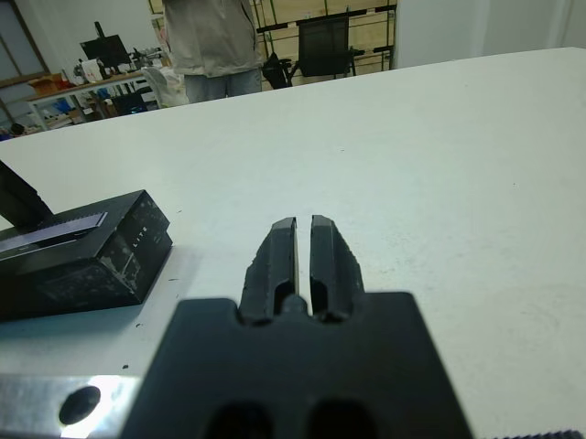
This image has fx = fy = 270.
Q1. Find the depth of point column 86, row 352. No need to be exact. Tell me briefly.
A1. 5 in, roughly.

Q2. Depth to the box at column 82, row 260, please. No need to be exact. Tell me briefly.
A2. Looks like 5 in.

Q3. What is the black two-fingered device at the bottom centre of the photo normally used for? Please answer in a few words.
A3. Gripping and holding objects

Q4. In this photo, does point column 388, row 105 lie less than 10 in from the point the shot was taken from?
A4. No.

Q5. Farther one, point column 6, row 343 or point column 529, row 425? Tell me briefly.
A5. Looks like point column 6, row 343.

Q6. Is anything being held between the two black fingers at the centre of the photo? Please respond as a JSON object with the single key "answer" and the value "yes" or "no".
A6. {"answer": "no"}

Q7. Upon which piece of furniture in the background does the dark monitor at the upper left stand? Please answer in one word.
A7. Desk

